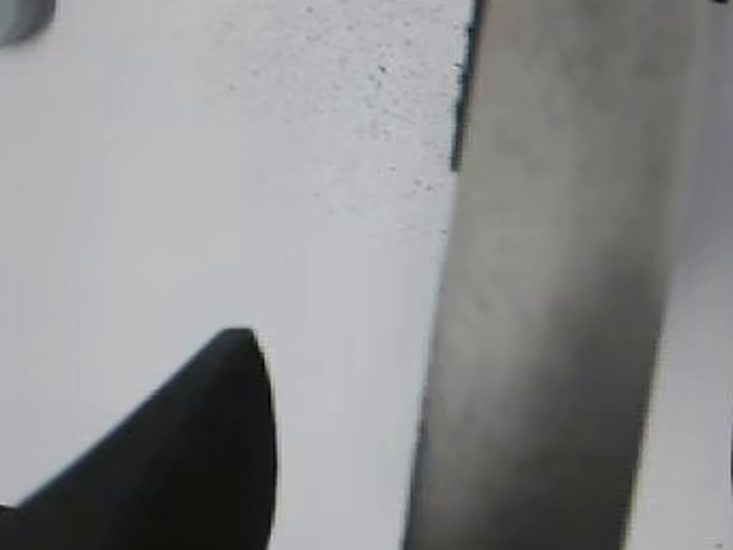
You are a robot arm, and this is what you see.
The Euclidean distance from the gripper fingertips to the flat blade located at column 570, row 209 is 4.9cm.
